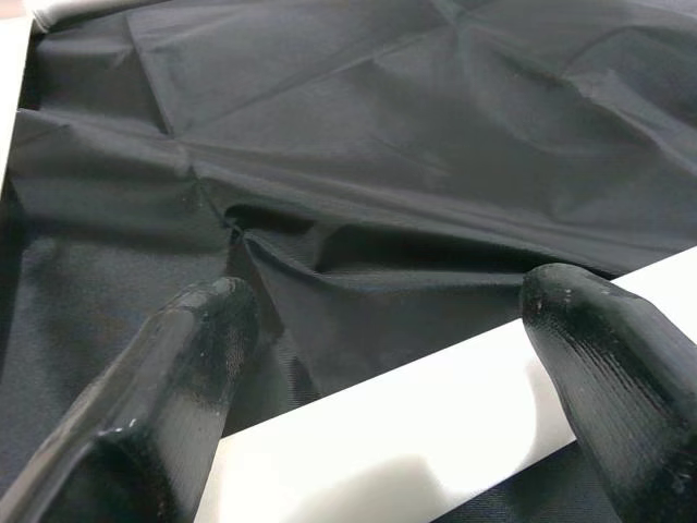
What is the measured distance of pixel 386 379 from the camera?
0.115 metres

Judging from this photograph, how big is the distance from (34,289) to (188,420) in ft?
0.522

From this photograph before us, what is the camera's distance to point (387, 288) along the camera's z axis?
6.51 inches

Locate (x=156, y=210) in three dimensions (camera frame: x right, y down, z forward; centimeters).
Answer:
(-9.3, -2.3, 20.8)

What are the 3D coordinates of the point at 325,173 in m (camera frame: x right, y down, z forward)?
(-0.013, -0.041, 0.211)

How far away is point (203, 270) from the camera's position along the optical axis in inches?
7.18

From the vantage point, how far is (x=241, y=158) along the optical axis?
22.8 cm

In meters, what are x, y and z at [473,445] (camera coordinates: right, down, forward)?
(0.028, 0.043, 0.103)

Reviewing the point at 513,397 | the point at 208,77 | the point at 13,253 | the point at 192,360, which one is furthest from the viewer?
the point at 208,77

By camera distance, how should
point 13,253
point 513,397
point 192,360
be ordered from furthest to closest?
point 13,253
point 513,397
point 192,360

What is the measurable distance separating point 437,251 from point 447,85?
13.8 centimetres

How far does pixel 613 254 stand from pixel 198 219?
0.567 feet

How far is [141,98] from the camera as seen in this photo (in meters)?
0.291

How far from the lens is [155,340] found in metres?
0.067

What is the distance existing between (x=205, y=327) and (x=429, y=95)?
0.735 ft

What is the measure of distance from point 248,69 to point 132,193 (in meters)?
0.140

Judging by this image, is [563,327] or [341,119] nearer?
[563,327]

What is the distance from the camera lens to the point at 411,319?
15.5 cm

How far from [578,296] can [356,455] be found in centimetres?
5.9

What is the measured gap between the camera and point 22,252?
19.9cm

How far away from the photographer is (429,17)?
1.120 ft

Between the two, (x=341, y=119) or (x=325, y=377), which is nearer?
(x=325, y=377)

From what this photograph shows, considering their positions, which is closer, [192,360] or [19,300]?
[192,360]
